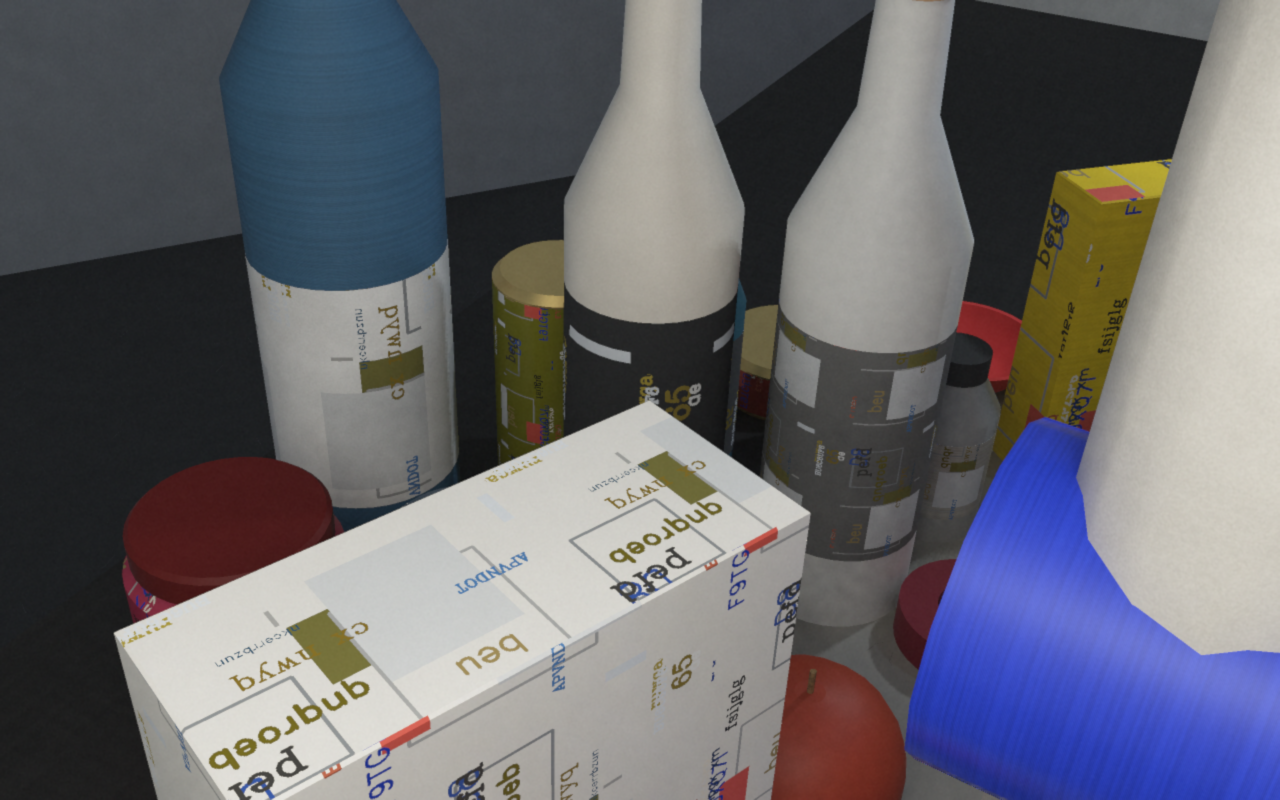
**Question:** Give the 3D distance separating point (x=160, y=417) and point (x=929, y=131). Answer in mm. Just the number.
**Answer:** 2016

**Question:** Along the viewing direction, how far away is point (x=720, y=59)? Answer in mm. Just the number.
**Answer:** 3206

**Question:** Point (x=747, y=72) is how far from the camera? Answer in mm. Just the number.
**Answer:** 3263

